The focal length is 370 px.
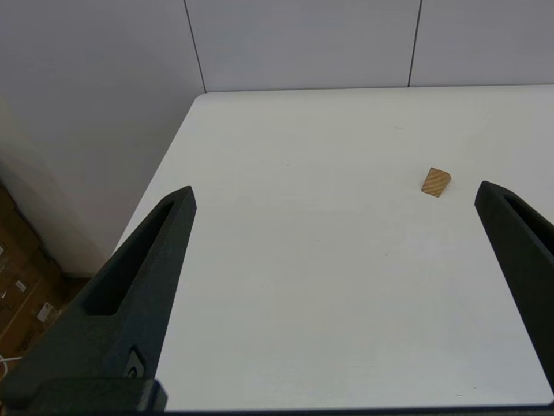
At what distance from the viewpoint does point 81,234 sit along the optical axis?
1205 millimetres

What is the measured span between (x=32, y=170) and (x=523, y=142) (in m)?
1.136

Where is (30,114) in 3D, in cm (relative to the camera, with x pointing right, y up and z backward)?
(-51.3, 19.5, -83.0)

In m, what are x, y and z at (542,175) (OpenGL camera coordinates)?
(0.366, 0.044, -0.477)

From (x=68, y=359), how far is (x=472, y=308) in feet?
1.199

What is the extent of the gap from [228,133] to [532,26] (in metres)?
0.559

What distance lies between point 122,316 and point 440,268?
0.372m

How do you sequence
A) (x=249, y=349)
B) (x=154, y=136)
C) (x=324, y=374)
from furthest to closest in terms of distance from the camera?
(x=154, y=136) → (x=249, y=349) → (x=324, y=374)

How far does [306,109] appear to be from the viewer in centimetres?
66.1

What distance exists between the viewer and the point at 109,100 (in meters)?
0.787

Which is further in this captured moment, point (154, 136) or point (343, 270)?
point (154, 136)

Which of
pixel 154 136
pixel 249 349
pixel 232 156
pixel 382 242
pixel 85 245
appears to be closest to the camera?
pixel 249 349

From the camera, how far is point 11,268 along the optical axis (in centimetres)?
112.0

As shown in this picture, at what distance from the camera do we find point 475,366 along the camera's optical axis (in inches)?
11.90

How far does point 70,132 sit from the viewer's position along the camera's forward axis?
851 millimetres

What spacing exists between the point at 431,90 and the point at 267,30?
1.062ft

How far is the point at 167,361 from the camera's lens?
1.105 ft

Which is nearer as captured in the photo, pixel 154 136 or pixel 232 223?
pixel 232 223

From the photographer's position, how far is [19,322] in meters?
1.158

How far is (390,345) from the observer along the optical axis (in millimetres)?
325

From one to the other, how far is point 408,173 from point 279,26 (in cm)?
35.3

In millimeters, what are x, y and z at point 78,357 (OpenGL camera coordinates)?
(-33, -25, -65)

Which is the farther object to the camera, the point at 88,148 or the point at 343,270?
the point at 88,148
